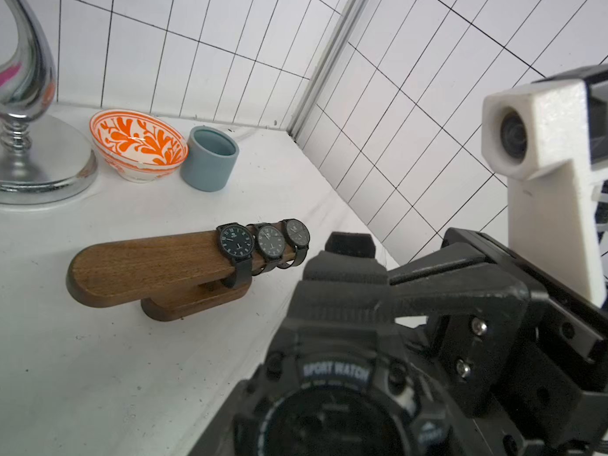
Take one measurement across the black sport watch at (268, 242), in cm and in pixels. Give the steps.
True size: about 5.4 cm
Endpoints: (268, 270), (269, 224)
Size in pixels = sqrt((269 - 268)^2 + (270 - 224)^2) = 46 px
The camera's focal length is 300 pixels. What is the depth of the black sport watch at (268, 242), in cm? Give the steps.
Distance = focal length * true size / size in pixels = 300 * 5.4 / 46 = 35.2 cm
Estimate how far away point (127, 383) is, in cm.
26.8
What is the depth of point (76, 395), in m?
0.24
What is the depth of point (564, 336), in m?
0.11
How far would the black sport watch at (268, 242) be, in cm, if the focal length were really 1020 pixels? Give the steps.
Distance = focal length * true size / size in pixels = 1020 * 5.4 / 46 = 119.7 cm
